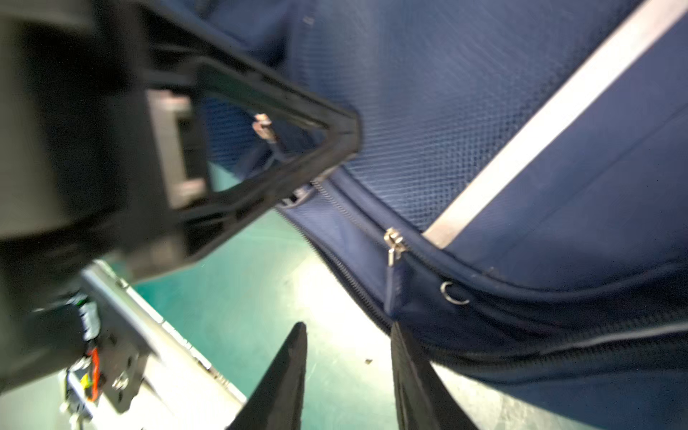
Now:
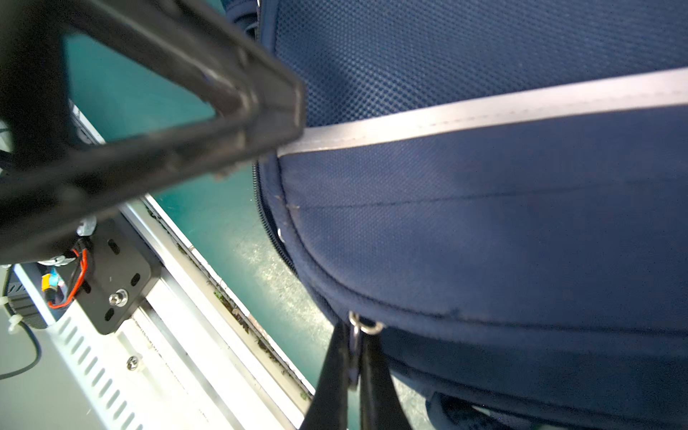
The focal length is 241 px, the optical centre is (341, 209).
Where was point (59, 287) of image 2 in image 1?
[89, 385]
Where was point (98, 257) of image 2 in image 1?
[105, 352]
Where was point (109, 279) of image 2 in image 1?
[115, 368]
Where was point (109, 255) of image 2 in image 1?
[111, 348]
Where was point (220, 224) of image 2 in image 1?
[175, 295]
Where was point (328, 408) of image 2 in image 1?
on the gripper
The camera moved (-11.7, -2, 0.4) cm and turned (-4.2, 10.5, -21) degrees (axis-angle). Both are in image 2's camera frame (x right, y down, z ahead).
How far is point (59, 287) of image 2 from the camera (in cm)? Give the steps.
In image 1: (89, 385)
Lens distortion: small, but non-square pixels can throw off triangulation
Depth ~ 20.9 cm
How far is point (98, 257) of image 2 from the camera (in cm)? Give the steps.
In image 1: (105, 352)
Lens distortion: small, but non-square pixels can throw off triangulation
Depth ~ 20.9 cm
